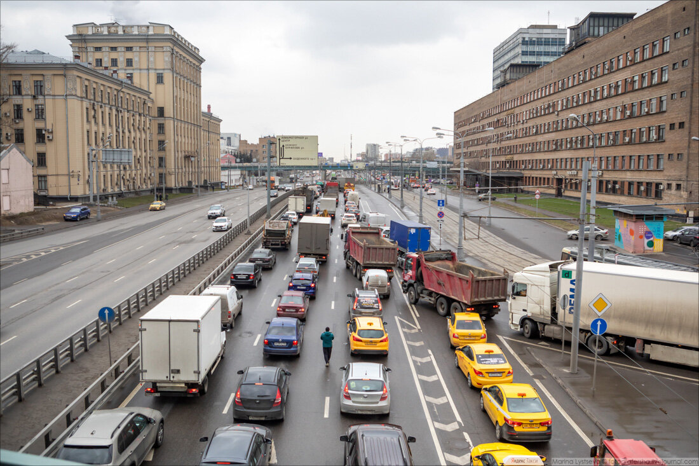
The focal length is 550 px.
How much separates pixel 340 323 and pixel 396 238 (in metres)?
19.4

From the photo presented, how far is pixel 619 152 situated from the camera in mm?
68250

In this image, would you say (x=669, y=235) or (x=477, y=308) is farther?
(x=669, y=235)

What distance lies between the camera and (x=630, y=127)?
6544 cm

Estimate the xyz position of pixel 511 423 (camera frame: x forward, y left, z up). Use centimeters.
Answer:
(1437, -422, -495)

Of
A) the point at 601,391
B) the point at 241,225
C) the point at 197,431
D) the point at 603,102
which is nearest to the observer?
the point at 197,431

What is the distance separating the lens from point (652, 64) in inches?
2379

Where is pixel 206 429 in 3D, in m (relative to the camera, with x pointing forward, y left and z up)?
(15.25, 3.93, -5.41)

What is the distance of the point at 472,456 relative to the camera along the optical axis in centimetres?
1270

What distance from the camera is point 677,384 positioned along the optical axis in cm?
1803

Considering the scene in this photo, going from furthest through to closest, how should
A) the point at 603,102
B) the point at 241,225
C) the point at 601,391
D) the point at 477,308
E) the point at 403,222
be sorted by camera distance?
1. the point at 603,102
2. the point at 241,225
3. the point at 403,222
4. the point at 477,308
5. the point at 601,391

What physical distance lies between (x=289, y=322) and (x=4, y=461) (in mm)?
19257

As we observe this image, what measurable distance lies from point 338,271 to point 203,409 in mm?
24350

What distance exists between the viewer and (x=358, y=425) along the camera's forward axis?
1325cm

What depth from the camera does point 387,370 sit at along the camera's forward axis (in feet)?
58.6

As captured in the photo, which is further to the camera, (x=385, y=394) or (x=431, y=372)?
(x=431, y=372)

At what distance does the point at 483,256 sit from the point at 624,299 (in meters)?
24.9

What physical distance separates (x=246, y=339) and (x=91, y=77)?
229 ft

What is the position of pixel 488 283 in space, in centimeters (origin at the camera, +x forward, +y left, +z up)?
(2617, -657, -240)

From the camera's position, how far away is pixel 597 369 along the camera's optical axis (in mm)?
20250

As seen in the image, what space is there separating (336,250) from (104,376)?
34.7 m

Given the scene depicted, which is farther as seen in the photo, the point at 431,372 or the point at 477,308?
the point at 477,308

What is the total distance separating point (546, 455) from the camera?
14.0 m
